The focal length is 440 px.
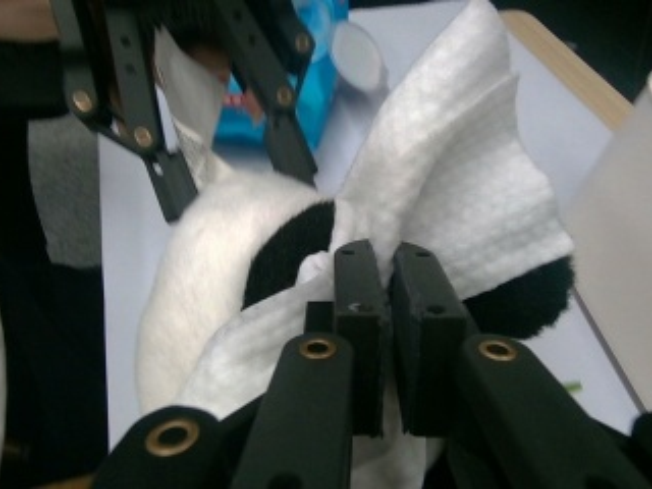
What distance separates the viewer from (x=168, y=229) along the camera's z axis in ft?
1.17

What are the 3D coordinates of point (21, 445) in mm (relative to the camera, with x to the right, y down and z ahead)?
(-225, 149, 331)

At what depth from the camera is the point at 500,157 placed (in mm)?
127

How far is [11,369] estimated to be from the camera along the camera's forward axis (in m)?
0.35

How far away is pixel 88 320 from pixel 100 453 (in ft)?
0.36

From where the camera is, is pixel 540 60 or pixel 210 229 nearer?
pixel 210 229

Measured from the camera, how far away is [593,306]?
0.31 metres

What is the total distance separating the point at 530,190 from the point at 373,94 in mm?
388

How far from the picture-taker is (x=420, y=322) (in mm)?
73

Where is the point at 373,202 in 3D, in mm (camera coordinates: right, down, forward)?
(13, -11, 117)

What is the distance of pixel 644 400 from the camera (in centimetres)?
27.7

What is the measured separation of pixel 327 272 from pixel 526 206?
0.06m

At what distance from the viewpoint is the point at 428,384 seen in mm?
75

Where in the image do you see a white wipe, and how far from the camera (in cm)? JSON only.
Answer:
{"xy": [455, 192], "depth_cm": 12.8}

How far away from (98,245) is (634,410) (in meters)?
1.20

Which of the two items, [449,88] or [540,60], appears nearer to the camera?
[449,88]

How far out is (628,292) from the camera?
0.28 metres

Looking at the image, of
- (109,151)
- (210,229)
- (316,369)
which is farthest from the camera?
(109,151)
